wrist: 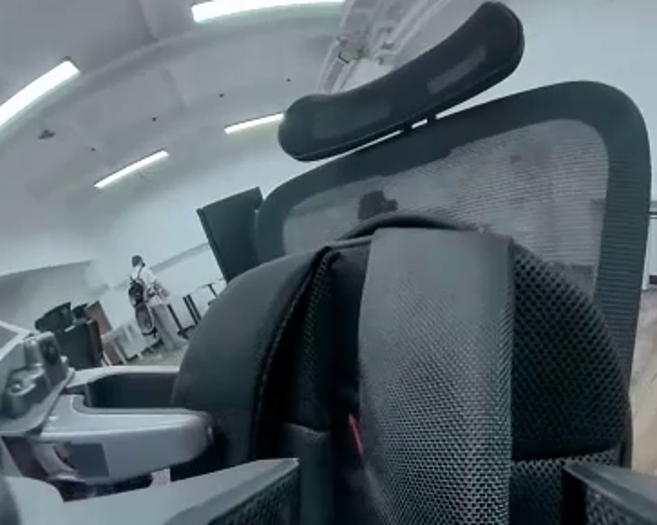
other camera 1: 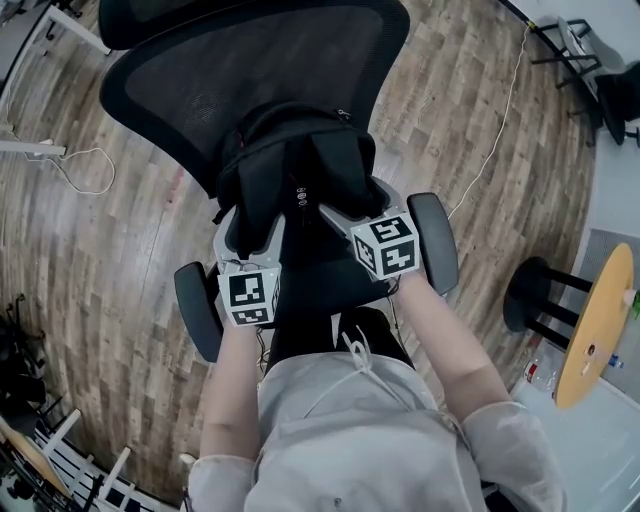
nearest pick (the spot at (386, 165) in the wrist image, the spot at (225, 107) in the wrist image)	the spot at (386, 165) in the wrist image
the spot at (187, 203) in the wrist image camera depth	537.9 centimetres
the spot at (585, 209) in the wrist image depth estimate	19.0 centimetres
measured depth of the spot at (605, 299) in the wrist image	15.8 centimetres
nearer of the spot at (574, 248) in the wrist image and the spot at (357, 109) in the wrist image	the spot at (574, 248) in the wrist image
